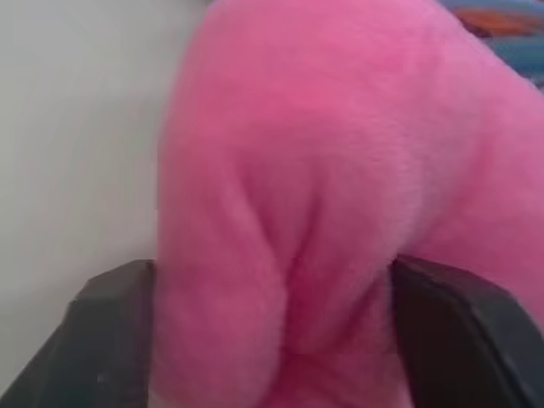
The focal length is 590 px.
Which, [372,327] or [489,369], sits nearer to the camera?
[489,369]

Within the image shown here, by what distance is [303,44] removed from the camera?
3.63 inches

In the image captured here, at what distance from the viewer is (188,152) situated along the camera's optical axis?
0.090m

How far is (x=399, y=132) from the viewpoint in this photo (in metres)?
0.089

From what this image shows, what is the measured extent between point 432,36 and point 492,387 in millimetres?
55

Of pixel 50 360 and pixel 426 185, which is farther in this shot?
pixel 426 185

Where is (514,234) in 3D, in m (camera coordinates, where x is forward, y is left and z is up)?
(0.098, -0.038, -0.005)

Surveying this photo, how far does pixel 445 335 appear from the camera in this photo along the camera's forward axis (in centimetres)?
7.9

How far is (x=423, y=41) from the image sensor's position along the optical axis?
3.76 inches

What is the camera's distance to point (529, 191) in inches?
3.90

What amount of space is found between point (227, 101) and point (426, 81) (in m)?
0.030

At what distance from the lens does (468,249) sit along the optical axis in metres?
0.097

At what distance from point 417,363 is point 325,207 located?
2.6 centimetres

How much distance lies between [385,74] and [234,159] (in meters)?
0.026

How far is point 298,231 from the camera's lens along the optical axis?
88 mm

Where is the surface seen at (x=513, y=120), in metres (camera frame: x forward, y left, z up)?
(0.101, -0.039, 0.013)

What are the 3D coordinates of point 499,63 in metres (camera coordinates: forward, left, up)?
(0.108, -0.039, 0.024)

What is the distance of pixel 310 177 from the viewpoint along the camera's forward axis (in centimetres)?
8.6

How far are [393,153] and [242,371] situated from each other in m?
0.039

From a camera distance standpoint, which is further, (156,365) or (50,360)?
(156,365)

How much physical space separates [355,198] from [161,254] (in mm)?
31
